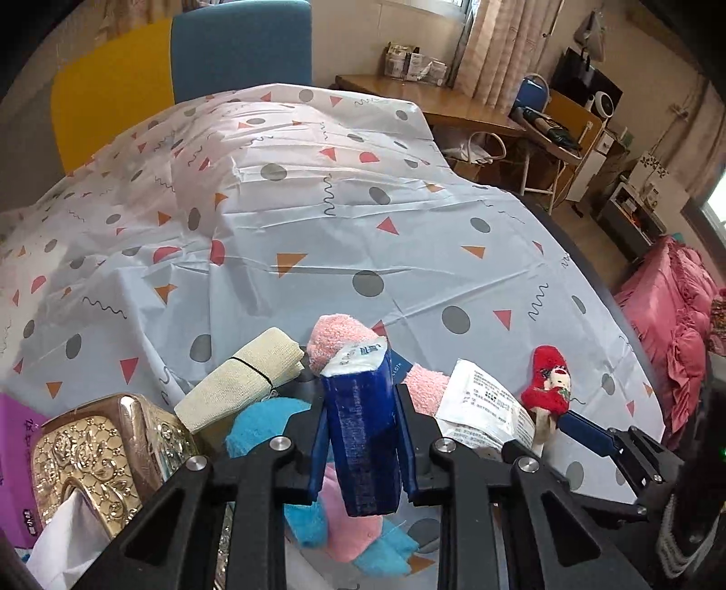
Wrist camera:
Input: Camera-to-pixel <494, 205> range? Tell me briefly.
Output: It's roughly 0.381 m from the lens.
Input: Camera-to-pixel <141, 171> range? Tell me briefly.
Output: It's roughly 0.360 m from the lens.
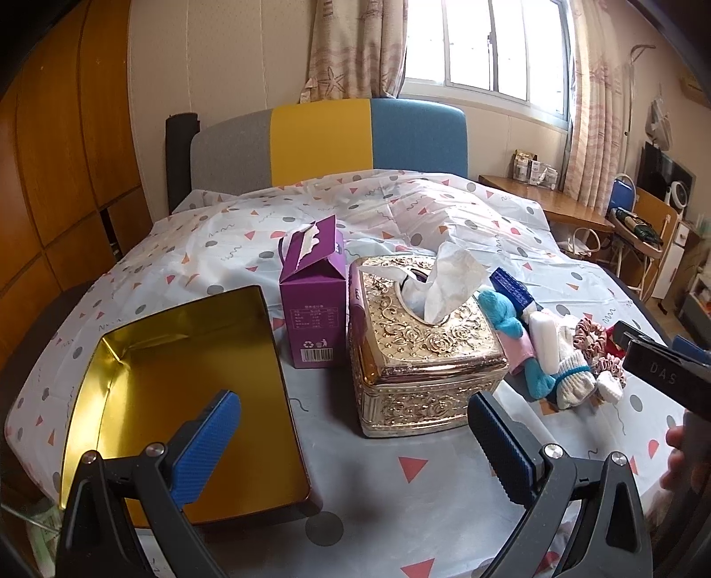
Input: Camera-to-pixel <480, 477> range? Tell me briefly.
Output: It's roughly 0.194 m from the lens.
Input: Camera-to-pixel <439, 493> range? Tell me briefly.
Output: It's roughly 0.188 m from the lens.
